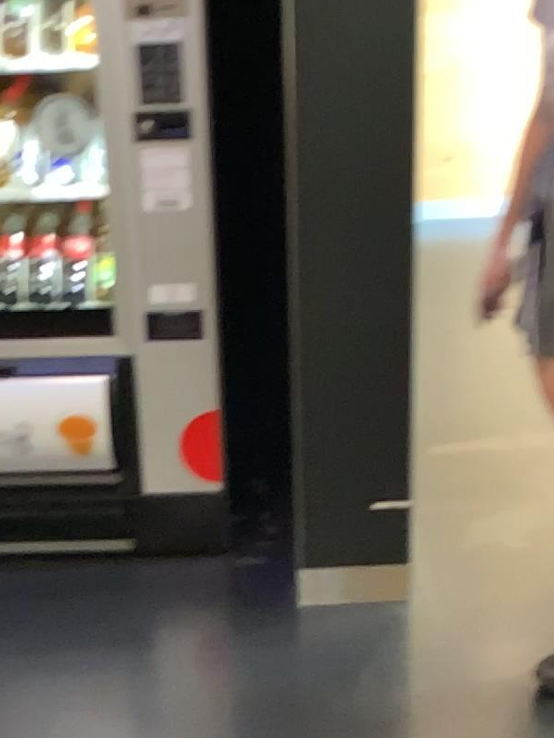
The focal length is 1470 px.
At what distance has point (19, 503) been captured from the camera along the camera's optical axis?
3446 millimetres

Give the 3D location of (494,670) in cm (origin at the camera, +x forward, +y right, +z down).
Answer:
(289, 43, 60)

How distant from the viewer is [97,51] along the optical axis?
10.1 ft

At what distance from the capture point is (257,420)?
12.8 ft

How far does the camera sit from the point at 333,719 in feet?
8.98

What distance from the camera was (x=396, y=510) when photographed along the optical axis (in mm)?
3245

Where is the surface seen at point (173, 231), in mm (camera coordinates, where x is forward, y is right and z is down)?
(3202, -223, -291)

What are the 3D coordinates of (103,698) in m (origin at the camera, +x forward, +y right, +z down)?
(2.84, -0.34, 0.65)

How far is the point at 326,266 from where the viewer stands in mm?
2924

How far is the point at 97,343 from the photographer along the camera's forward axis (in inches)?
130

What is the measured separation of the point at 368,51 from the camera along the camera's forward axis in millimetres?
2811

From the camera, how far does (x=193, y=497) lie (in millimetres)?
3467
